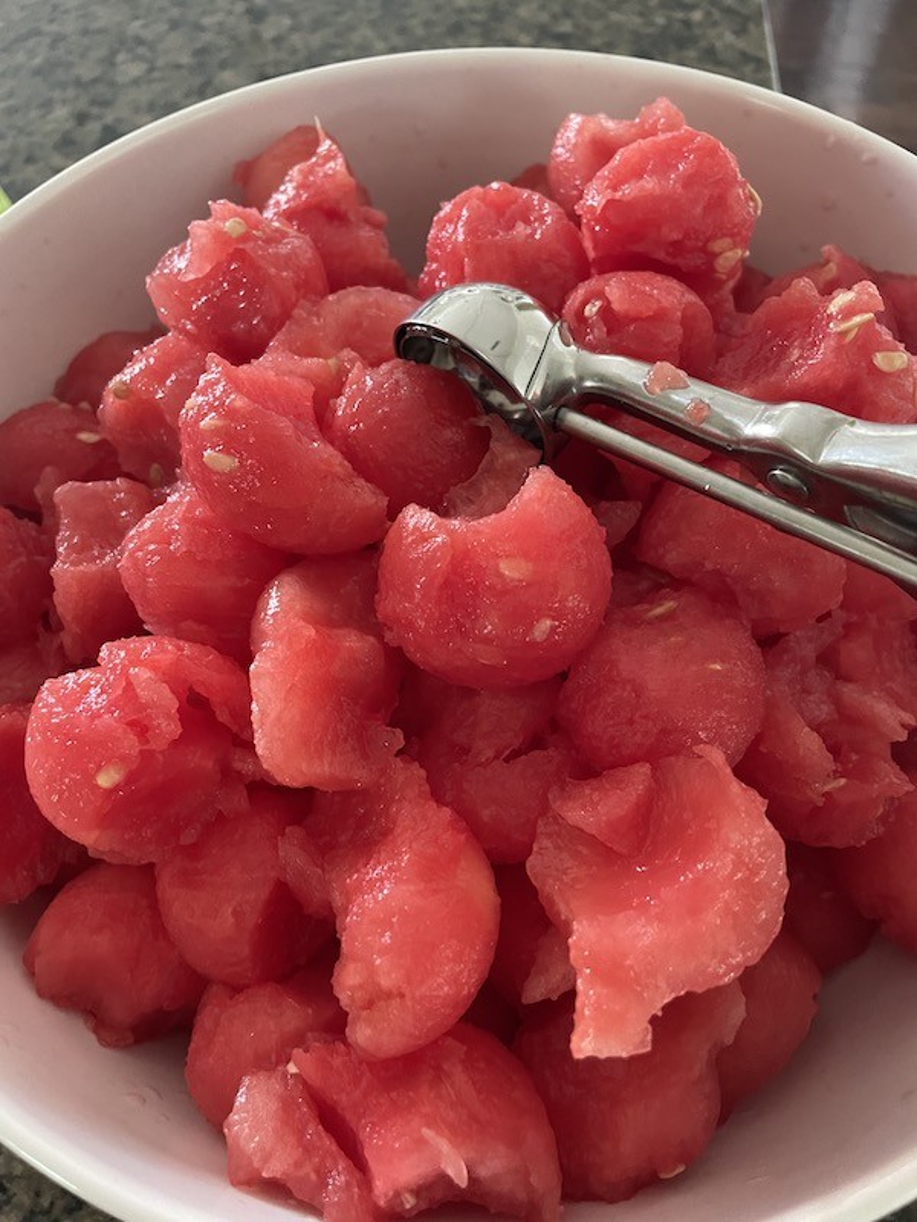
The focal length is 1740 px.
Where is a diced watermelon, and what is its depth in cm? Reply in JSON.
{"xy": [662, 900], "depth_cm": 25.9}
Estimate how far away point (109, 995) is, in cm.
28.9
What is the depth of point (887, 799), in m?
0.292
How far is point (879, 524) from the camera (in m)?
0.269
